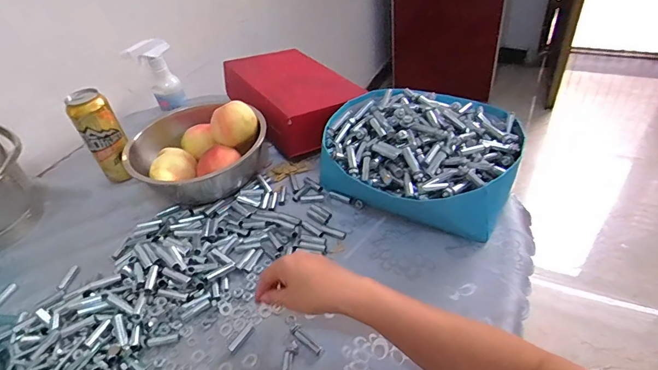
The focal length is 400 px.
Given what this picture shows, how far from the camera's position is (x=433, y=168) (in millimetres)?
567

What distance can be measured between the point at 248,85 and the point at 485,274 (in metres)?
0.542

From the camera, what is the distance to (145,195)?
0.724 meters

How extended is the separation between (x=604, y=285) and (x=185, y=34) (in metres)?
1.592

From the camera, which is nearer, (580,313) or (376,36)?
(580,313)

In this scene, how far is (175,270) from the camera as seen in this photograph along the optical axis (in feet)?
1.799

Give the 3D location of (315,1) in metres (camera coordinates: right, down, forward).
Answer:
(-0.067, -0.913, 2.010)

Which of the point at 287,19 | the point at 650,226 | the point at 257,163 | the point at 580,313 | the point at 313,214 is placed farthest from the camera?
the point at 287,19

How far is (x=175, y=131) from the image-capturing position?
0.724m

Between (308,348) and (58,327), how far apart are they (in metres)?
0.310

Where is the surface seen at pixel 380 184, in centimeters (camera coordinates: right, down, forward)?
(7.2, 0.0, 56.6)

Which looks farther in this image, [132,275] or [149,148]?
[149,148]

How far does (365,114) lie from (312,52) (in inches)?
66.37

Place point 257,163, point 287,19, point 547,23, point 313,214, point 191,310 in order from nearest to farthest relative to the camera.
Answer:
point 191,310, point 313,214, point 257,163, point 287,19, point 547,23

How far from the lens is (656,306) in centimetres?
121.9

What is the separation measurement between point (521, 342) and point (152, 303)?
1.436 feet

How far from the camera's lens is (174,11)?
3.435ft

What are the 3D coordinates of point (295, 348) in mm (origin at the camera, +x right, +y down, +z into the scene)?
(-40, 193, 475)

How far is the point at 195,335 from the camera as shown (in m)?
0.507

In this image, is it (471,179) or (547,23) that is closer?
(471,179)

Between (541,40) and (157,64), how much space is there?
2.470 metres

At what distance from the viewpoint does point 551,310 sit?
1.250 metres

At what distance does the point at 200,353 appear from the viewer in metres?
0.490
